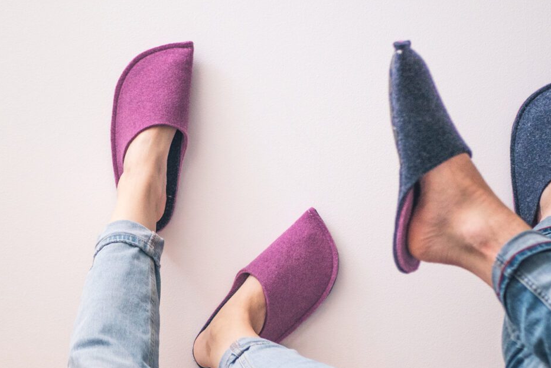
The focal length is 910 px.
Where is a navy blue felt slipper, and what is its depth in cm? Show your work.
Pixel: (417, 137)
Edges: (410, 44), (410, 271)
Span in pixels = 271 - 44 = 227 px
Real span ≈ 25.9 cm
Depth = focal length · real span / span in pixels = 910 · 25.9 / 227 = 103.8 cm
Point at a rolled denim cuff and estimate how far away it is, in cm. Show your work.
Pixel: (519, 255)
Edges: (492, 278), (547, 236)
Span in pixels = √((547 - 492)² + (278 - 236)²) = 69 px
Real span ≈ 7.3 cm
Depth = focal length · real span / span in pixels = 910 · 7.3 / 69 = 96.3 cm
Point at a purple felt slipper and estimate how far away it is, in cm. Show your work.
Pixel: (154, 106)
Edges: (155, 229), (158, 47)
Span in pixels = √((158 - 155)² + (229 - 47)²) = 182 px
Real span ≈ 26.4 cm
Depth = focal length · real span / span in pixels = 910 · 26.4 / 182 = 132.0 cm
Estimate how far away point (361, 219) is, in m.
1.348
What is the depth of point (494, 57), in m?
1.358
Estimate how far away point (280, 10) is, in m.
1.363
